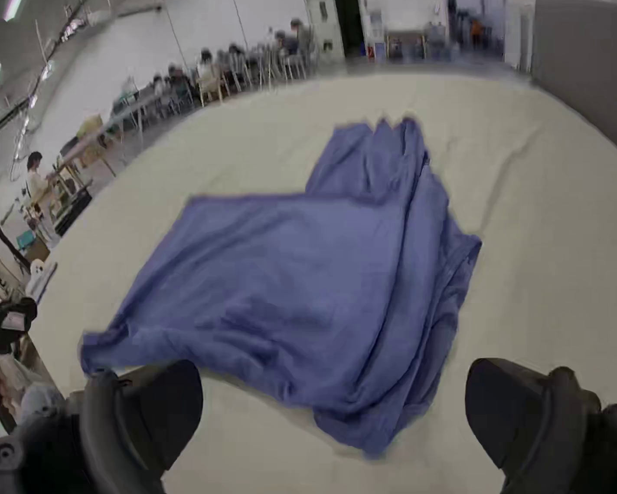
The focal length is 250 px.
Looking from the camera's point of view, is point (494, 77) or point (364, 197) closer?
point (364, 197)

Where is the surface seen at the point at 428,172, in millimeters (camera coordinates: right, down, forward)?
(167, -106, 309)

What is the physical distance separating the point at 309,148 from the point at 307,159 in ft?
0.149

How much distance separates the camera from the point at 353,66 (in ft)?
14.701

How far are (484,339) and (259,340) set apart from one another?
209 millimetres

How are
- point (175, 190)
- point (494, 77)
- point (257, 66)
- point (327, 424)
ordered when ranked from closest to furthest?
point (327, 424)
point (175, 190)
point (494, 77)
point (257, 66)

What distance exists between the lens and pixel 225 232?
357mm

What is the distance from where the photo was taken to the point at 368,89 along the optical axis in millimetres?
757

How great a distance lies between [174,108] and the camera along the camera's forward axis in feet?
16.696

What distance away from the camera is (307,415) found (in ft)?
0.581

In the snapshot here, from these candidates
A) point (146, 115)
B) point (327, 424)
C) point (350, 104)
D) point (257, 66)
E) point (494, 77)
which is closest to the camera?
point (327, 424)

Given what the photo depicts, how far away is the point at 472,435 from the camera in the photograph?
125 mm

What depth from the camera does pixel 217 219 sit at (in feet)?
1.268

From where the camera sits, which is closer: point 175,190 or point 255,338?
point 255,338

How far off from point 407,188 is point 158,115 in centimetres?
745.5

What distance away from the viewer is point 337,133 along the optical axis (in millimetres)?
511

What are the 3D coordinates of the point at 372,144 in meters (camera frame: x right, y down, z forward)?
(0.116, -0.193, 0.426)

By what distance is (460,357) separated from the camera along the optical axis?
0.171 m

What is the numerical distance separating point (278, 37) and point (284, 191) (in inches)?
217.56

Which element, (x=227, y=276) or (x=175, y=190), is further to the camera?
(x=175, y=190)

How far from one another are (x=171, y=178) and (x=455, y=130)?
718 mm

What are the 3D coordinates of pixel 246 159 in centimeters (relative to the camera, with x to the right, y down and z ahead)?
(-14.5, -19.7, 53.2)

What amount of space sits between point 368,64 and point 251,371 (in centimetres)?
608.1
